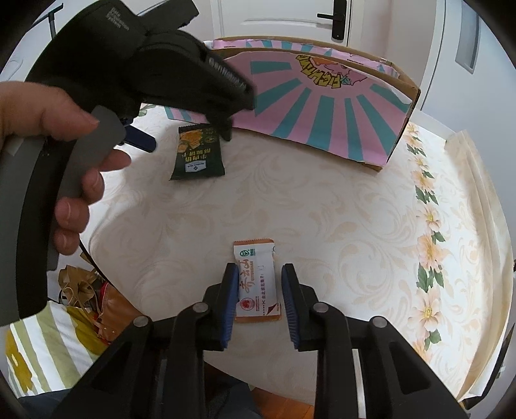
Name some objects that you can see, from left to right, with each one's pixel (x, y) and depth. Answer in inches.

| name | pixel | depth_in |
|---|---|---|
| dark green snack packet | [198, 156] | 7.3 |
| white orange snack packet | [258, 301] | 4.4 |
| pink teal cardboard box | [344, 104] | 5.5 |

